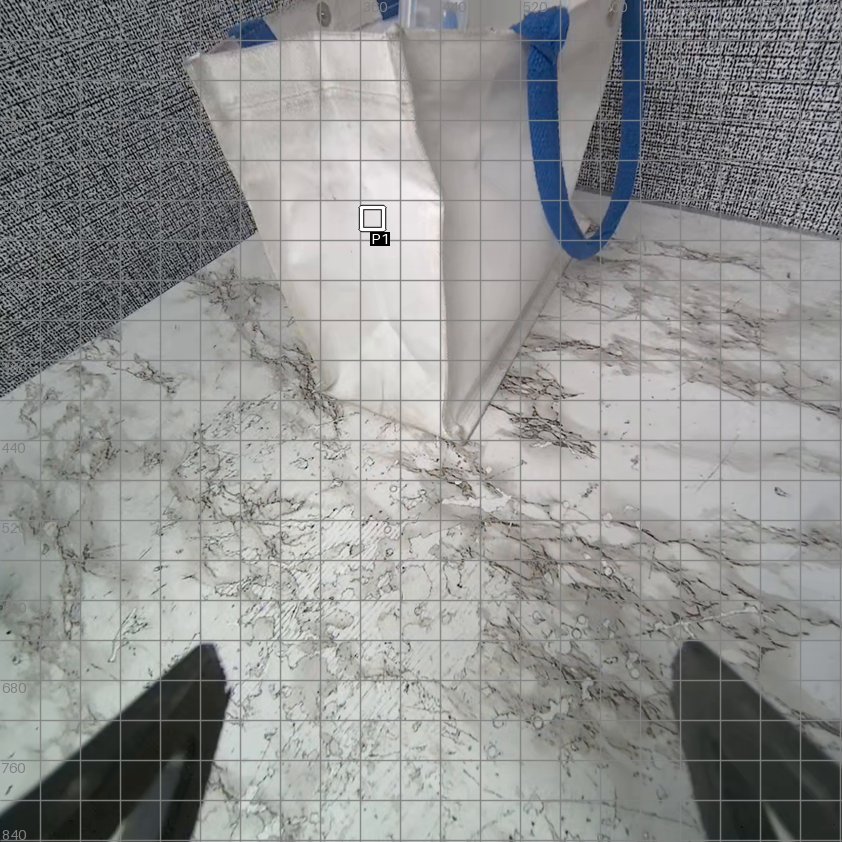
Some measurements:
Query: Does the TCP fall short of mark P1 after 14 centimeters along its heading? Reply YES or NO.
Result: YES.
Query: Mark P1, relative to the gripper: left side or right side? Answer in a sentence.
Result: To center on mark P1, the arm must translate left.
